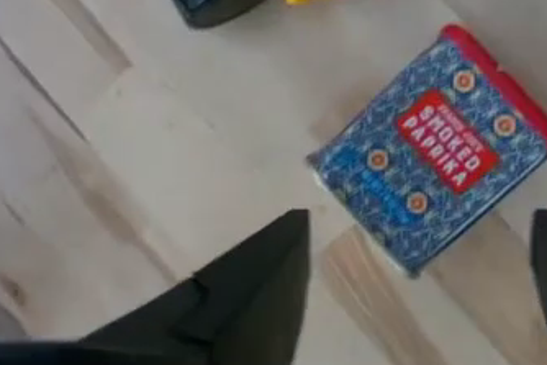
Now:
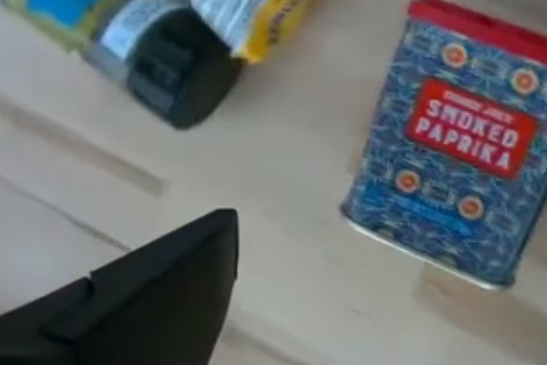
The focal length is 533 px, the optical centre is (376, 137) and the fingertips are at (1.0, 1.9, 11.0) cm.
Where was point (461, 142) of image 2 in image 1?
[434, 149]
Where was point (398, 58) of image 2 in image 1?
[418, 62]
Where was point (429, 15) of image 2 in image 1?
[460, 41]
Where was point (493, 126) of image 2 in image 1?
[465, 148]
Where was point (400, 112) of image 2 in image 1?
[398, 103]
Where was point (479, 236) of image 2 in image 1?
[412, 227]
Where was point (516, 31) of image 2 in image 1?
[516, 87]
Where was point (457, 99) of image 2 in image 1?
[448, 115]
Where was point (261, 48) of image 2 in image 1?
out of view
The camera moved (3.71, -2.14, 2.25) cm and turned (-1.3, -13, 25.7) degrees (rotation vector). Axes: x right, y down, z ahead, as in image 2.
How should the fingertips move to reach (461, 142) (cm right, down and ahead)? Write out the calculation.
Match in image 1: (434, 149)
Lens distortion: small
Corrected for the turn = (434, 149) rotated by (1.3, 13, -25.7) degrees = (554, 82)
Parallax in x = 554 - 461 = 93 px
Pixels from centre = 554 - 376 = 178 px
Depth = (focal length × move right - pixels from centre × move ahead) / parallax = (533 × 3.71 - 178 × 2.25) / 93 = (1977.43 - 400.5) / 93 = 1576.93 / 93 = 17.0 cm
Right of the camera = (x - centre x) × depth / focal length = (461 - 376) × 17.0 / 533 = 2.7 cm
Down from the camera = (y - centre y) × depth / focal length = (142 - 137) × 17.0 / 533 = 0.2 cm
Offset = (right, down, depth) - fingertips = (2.7, 0.2, 17.0) - (1.0, 1.9, 11.0) = (1.7, -1.7, 6.0) cm
Is that point where the fingertips would close? no
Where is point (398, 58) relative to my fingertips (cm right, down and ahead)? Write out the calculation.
Match in image 1: (418, 62)
Lens distortion: small
Corrected for the turn = (418, 62) rotated by (1.3, 13, -25.7) degrees = (498, 8)
Parallax in x = 498 - 398 = 100 px
Pixels from centre = 498 - 376 = 122 px
Depth = (focal length × move right - pixels from centre × move ahead) / parallax = (533 × 3.71 - 122 × 2.25) / 100 = (1977.43 - 274.5) / 100 = 1702.93 / 100 = 17.0 cm
Right of the camera = (x - centre x) × depth / focal length = (398 - 376) × 17.0 / 533 = 0.7 cm
Down from the camera = (y - centre y) × depth / focal length = (58 - 137) × 17.0 / 533 = -2.5 cm
Offset = (right, down, depth) - fingertips = (0.7, -2.5, 17.0) - (1.0, 1.9, 11.0) = (-0.3, -4.4, 6.0) cm
Is that point where the fingertips would close? no
